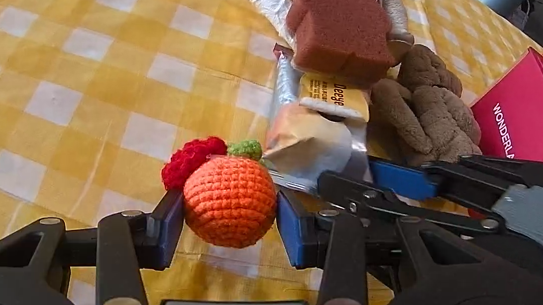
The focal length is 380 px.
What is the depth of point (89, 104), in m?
0.225
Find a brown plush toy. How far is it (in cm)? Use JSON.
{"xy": [422, 106], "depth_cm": 26.5}
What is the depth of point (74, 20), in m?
0.259
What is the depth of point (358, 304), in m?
0.061
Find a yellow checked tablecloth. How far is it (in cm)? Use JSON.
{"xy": [57, 15], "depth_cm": 25.7}
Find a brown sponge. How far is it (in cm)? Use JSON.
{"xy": [337, 15], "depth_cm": 24.6}
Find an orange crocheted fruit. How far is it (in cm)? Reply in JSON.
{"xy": [230, 207], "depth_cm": 13.5}
